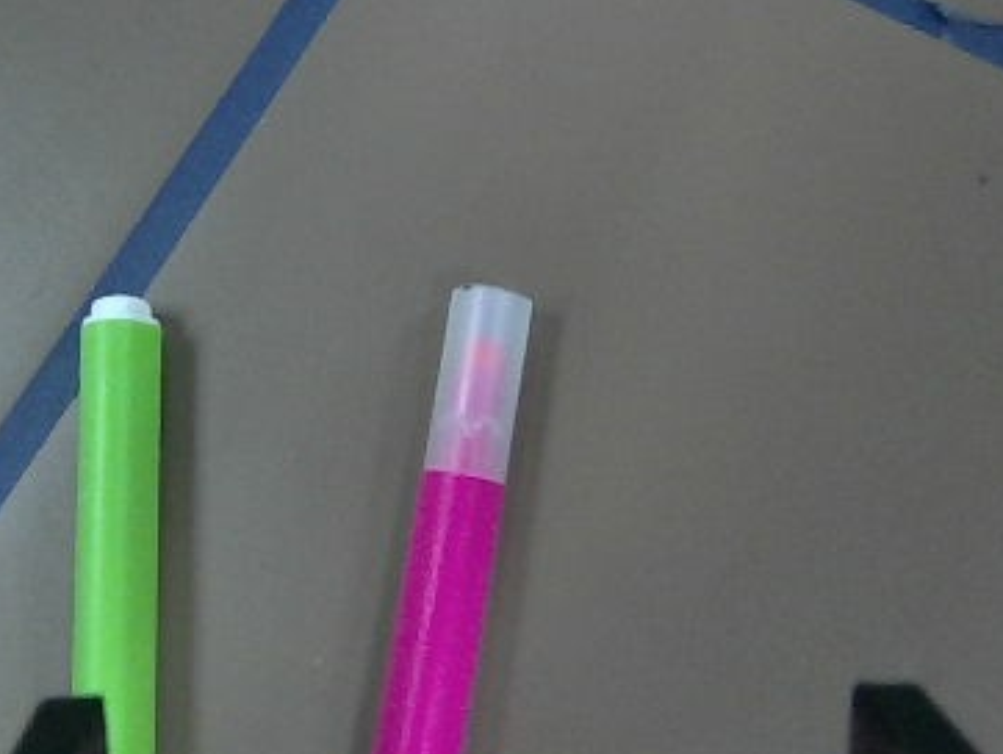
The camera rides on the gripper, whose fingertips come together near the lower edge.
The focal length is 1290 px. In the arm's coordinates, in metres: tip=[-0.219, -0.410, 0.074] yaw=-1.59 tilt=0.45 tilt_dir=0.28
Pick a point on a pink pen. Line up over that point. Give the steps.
Pink pen: at (436, 650)
Going straight down, the gripper lands at: (508, 715)
Offset right in the image ≈ -0.011 m
Offset up in the image ≈ 0.012 m
Image right, in the arm's axes = (cos(yaw), sin(yaw)) = (cos(-1.59), sin(-1.59)) = (-0.019, -1.000)
Image up, in the arm's axes = (-sin(yaw), cos(yaw)) = (1.000, -0.019)
Move = offset right × image right + offset up × image up = -0.011 × (-0.019, -1.000) + 0.012 × (1.000, -0.019) = (0.012, 0.011) m
New position = tip + move = (-0.219, -0.410) + (0.012, 0.011) = (-0.207, -0.399) m
Distance to move = √(0.012² + 0.011²) = 0.016 m
Lined up before the move (within 0.02 m)? 0.016 < 0.02, so yes
